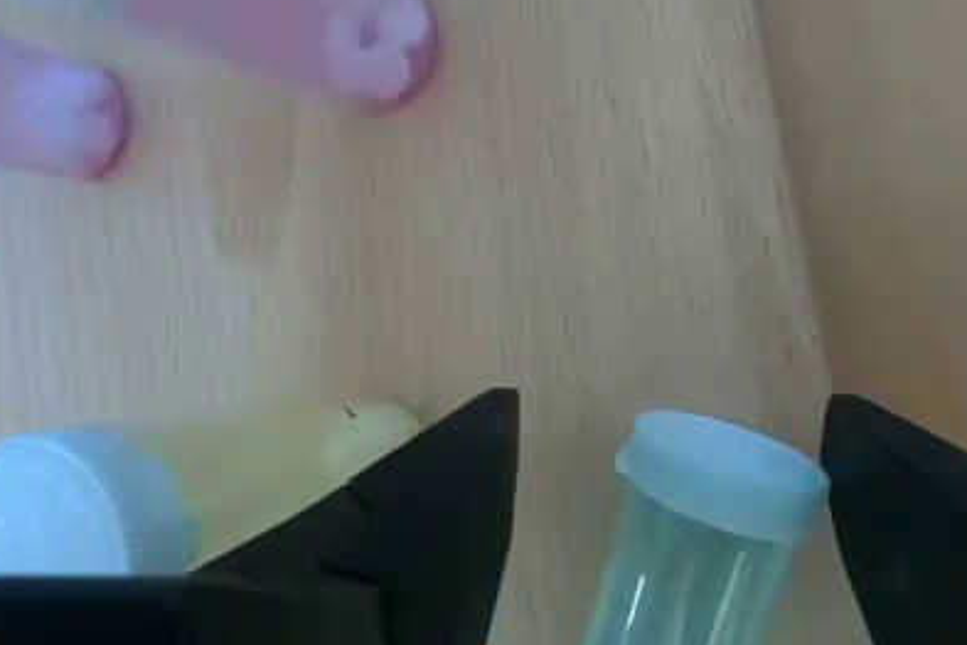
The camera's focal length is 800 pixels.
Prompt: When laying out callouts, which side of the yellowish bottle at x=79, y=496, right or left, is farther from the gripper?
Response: left

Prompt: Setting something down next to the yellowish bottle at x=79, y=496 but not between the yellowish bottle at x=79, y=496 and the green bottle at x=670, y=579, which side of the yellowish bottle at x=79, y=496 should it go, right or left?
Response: left

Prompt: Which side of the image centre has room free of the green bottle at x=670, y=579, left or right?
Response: left

